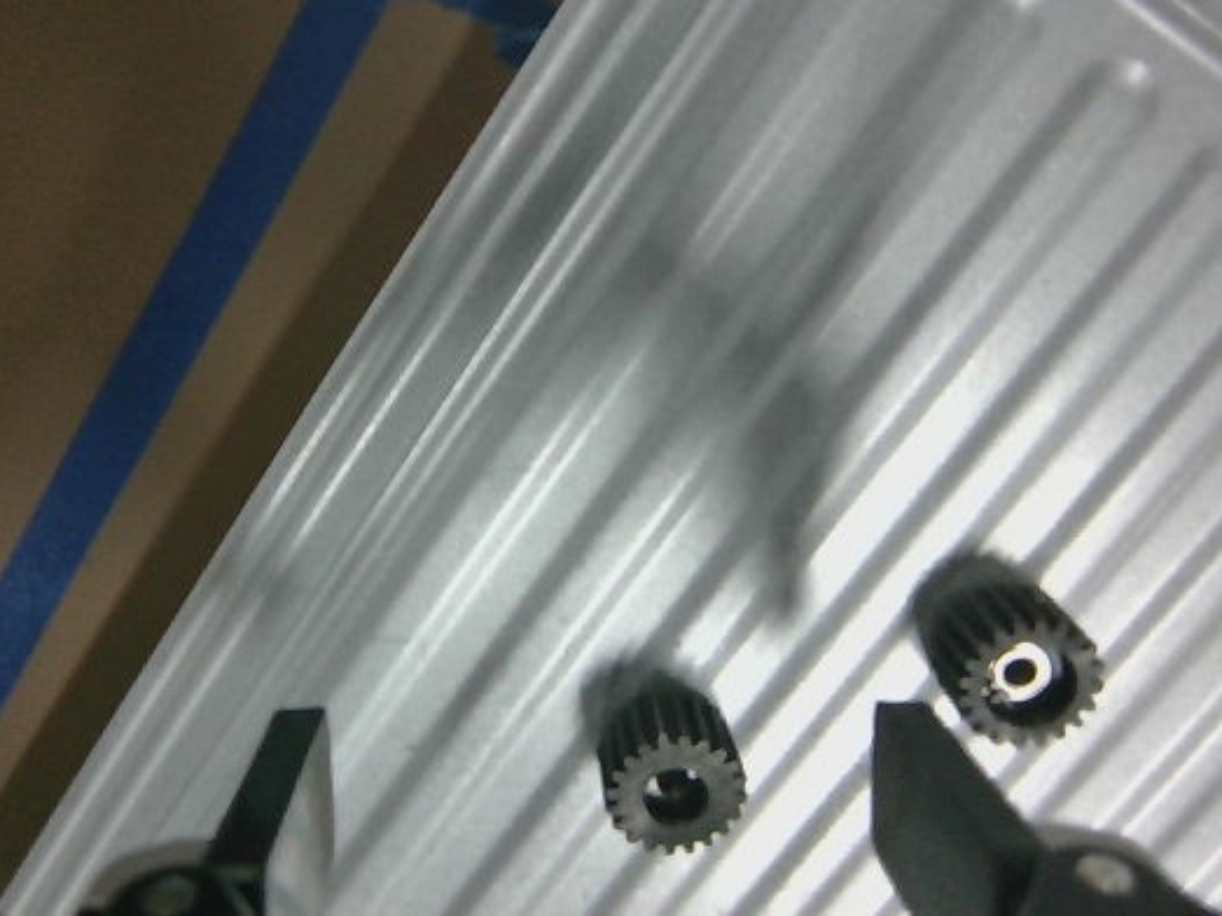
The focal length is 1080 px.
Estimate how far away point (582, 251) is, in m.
0.151
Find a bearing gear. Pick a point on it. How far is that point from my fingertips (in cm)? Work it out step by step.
Where the fingertips would meet: pixel (598, 754), depth ≈ 16.0 cm
Bearing gear: pixel (1012, 660), depth ≈ 15.6 cm
Forward = object depth - fingertip depth = 15.6 - 16.0 = -0.4 cm
Right of the fingertips ≈ 6.0 cm
Down from the fingertips ≈ -1.5 cm
Total distance = sqrt(forward^2 + right^2 + down^2) = sqrt((-0.4)^2 + 6.0^2 + (-1.5)^2) = 6.2 cm
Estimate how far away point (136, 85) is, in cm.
14.7
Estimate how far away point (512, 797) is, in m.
0.172
